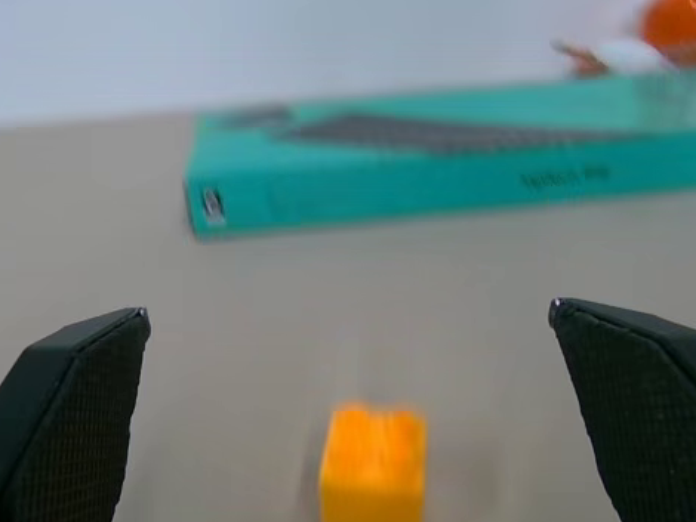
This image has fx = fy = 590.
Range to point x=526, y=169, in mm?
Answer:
Somewhere near 406 mm.
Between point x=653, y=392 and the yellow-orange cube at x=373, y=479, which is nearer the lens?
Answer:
It's point x=653, y=392.
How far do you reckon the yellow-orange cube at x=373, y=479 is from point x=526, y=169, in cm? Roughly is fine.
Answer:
The distance is about 29 cm.
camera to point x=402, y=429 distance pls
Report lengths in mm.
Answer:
That's 181 mm.
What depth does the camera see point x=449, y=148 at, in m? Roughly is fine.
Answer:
It's 0.40 m away.
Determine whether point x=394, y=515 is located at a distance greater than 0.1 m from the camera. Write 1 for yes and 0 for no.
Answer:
1
